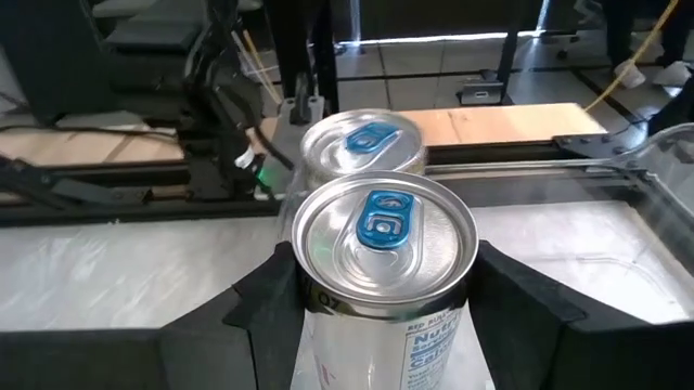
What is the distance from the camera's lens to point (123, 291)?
0.895 feet

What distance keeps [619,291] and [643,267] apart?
0.04m

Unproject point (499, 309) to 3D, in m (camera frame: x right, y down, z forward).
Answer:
(0.033, 0.026, 0.080)

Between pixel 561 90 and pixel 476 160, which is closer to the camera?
pixel 476 160

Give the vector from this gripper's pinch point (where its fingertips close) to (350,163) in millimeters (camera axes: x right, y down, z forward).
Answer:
(-12, -32, 37)

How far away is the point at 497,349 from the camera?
8.1 centimetres

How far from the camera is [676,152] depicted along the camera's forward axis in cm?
28.8

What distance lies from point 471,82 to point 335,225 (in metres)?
2.69

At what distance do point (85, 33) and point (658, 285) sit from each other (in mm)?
2756

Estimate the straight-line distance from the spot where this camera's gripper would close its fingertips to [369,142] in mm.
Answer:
62

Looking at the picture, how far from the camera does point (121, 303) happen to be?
0.27m

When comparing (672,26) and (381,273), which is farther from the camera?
(672,26)

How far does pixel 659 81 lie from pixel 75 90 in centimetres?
386.7

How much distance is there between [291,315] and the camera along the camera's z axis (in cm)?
8.6

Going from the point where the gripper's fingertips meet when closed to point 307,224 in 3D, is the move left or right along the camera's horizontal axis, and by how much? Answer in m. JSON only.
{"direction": "left", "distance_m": 0.024}

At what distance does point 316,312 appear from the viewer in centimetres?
9.5

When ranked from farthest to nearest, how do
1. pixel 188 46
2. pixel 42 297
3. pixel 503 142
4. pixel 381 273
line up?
pixel 503 142
pixel 42 297
pixel 188 46
pixel 381 273

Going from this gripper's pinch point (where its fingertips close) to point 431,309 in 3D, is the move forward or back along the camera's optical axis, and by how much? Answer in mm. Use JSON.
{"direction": "back", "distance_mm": 22}

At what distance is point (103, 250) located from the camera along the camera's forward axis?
1.009 feet

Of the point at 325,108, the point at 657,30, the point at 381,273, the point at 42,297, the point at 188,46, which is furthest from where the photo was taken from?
the point at 657,30

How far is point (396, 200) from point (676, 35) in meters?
3.19

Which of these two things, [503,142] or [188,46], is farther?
[503,142]

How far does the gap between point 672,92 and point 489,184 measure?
2872mm

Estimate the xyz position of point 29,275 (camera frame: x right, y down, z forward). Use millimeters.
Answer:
(-271, 67, 291)

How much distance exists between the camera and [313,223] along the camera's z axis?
0.10 metres

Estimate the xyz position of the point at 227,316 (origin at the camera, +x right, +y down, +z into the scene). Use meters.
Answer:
(-0.022, 0.021, 0.062)

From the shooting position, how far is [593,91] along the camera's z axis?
93.27 inches
